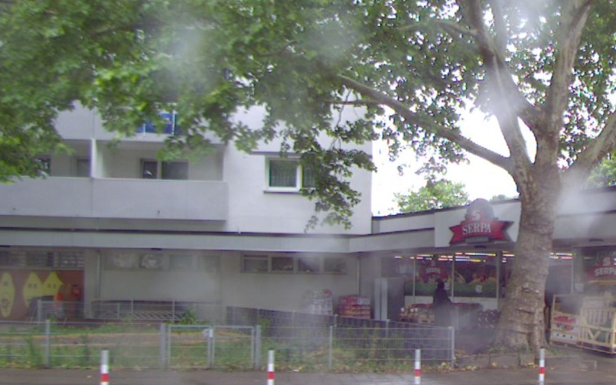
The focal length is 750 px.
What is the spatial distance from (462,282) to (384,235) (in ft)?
9.80

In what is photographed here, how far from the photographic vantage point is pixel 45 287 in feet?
99.4

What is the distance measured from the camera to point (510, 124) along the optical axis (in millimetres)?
14961

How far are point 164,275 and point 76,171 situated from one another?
15.5ft

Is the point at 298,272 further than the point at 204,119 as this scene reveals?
Yes

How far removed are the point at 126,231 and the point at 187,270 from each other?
8.95ft

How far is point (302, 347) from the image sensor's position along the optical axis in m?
16.6

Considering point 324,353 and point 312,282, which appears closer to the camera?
point 324,353

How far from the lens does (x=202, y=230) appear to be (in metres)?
27.9

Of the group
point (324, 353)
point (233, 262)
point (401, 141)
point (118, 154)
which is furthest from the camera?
point (118, 154)

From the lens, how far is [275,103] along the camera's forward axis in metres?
11.6

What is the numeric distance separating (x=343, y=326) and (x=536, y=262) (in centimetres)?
487

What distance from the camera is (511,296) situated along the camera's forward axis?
15.7 m

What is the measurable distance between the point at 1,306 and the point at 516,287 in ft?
70.8

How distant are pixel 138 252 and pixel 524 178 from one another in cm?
1874

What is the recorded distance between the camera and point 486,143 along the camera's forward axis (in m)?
15.4

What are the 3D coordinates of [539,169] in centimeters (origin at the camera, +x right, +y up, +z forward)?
(486, 52, 1552)

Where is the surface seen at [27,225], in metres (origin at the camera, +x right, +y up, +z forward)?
(-9.52, -1.23, 28.72)

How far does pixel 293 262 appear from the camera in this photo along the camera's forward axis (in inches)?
1162

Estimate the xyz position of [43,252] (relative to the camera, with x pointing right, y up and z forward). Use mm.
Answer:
(-11562, -2743, 36601)

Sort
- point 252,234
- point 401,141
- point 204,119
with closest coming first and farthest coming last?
point 204,119
point 401,141
point 252,234

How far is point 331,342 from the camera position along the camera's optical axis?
55.4 ft

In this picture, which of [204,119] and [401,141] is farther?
[401,141]
